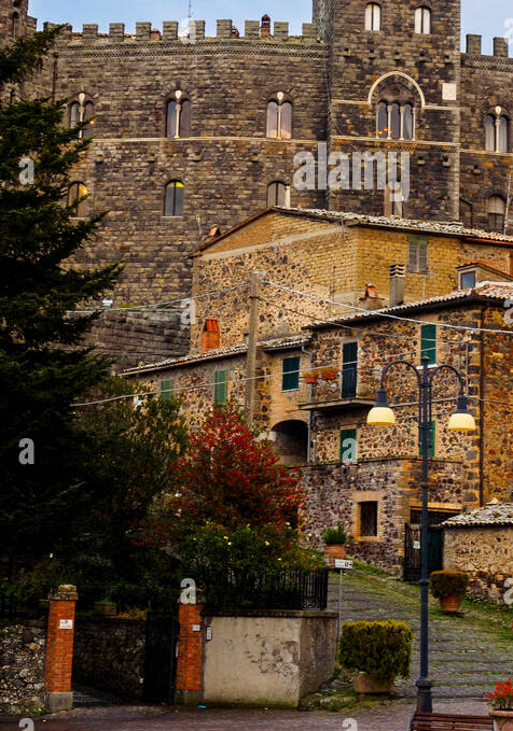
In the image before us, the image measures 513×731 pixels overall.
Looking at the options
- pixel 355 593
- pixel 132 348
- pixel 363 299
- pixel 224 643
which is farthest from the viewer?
pixel 132 348

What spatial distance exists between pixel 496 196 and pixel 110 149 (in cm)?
1507

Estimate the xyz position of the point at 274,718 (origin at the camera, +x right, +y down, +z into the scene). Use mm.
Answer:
(264, 4943, 23024)

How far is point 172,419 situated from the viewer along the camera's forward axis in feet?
107

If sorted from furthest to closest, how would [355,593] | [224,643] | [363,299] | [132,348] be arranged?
[132,348] → [363,299] → [355,593] → [224,643]

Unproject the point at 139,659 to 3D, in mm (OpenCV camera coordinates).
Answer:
(-1840, 4646, 26077)

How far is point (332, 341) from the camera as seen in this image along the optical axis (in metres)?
39.0

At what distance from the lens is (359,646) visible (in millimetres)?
24787

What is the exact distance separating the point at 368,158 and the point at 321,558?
3174cm

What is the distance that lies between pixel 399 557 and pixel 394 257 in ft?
41.0

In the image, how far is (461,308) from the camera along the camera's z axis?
3479 cm

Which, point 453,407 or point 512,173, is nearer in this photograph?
point 453,407

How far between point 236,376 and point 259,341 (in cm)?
123

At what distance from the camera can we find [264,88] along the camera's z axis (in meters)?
60.5

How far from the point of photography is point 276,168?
60.2m

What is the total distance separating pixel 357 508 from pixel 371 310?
581 centimetres

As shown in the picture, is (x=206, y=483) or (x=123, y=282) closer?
(x=206, y=483)

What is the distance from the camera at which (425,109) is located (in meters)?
58.7

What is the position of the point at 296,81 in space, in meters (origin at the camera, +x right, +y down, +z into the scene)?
(1.52, -10.83, 60.39)

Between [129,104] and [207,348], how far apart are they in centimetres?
1724

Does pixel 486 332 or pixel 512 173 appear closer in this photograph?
pixel 486 332

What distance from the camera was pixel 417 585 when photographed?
3234 centimetres

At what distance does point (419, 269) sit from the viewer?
43.8 m
